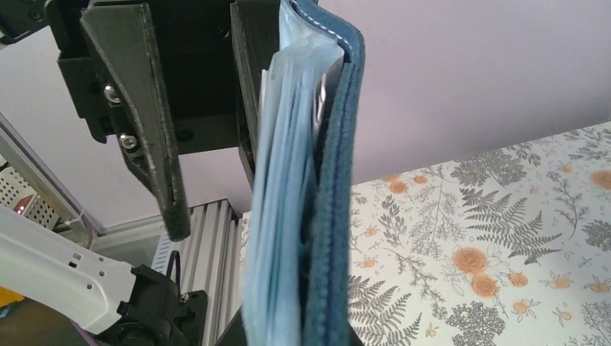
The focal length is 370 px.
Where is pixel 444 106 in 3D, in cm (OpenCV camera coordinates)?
(23.2, -11.2, 62.6)

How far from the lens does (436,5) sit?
529 millimetres

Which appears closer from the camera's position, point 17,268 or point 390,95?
point 17,268

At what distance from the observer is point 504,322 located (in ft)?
1.366

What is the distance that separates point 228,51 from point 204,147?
1.80 inches

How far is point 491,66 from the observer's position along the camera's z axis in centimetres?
59.1

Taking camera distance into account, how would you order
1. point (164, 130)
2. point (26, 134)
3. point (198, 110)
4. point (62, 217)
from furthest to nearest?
point (62, 217) → point (26, 134) → point (198, 110) → point (164, 130)

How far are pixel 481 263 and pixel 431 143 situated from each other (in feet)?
0.837

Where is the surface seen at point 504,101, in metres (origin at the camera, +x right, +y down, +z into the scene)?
(0.333, -0.119, 0.631)

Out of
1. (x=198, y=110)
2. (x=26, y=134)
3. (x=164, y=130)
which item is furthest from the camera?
(x=26, y=134)

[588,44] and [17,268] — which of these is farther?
[588,44]

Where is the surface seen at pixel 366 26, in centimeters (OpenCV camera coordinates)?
(8.7, -21.1, 53.7)

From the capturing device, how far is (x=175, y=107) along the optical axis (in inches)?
5.96

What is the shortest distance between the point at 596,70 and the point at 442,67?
25.4 cm

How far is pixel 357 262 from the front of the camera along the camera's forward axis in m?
0.527

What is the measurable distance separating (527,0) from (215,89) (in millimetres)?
561

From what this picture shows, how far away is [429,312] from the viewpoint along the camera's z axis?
1.463 ft

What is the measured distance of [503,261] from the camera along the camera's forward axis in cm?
47.4

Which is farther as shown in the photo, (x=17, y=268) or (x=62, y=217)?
(x=62, y=217)

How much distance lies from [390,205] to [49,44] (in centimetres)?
57.0

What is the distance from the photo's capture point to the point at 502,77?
604mm

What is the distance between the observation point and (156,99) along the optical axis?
0.103 metres

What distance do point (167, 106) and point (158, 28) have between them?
0.044 meters
